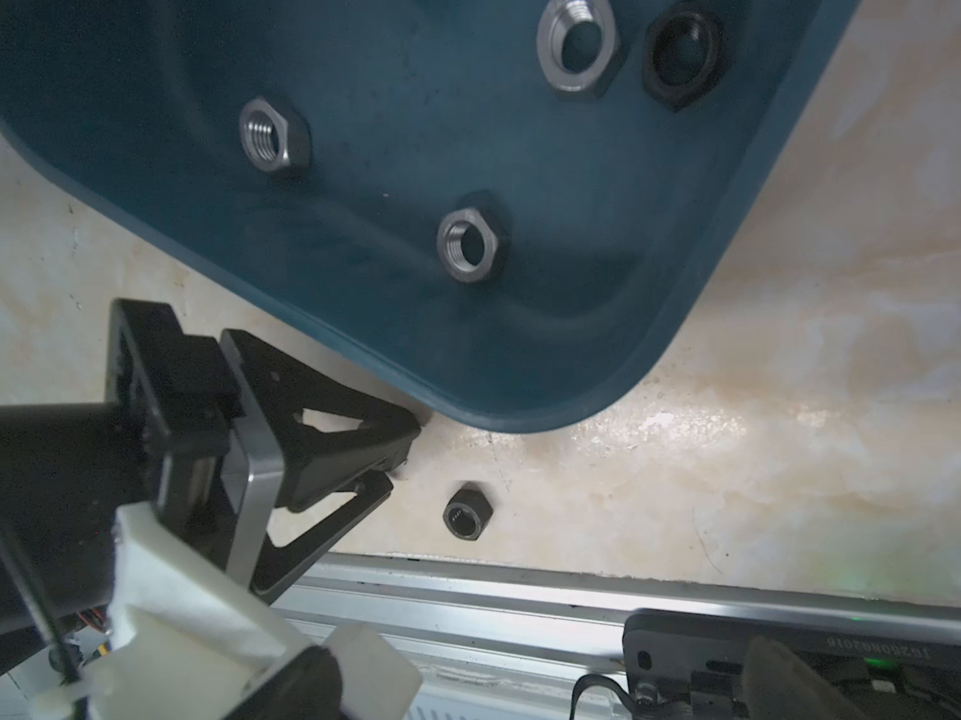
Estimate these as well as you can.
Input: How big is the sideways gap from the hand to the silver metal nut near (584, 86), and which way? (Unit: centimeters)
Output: right by 1.1 centimeters
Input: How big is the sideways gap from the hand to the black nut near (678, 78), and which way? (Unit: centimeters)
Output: right by 3.8 centimeters
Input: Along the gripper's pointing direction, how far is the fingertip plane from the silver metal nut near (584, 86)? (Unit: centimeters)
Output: 9.6 centimeters
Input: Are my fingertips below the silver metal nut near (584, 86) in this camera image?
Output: yes
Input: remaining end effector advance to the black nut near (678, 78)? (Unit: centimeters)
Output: 9.1 centimeters
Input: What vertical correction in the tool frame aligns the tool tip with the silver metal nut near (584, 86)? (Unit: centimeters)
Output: up by 11.1 centimeters
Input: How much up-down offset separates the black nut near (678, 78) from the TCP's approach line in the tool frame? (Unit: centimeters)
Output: up by 11.2 centimeters
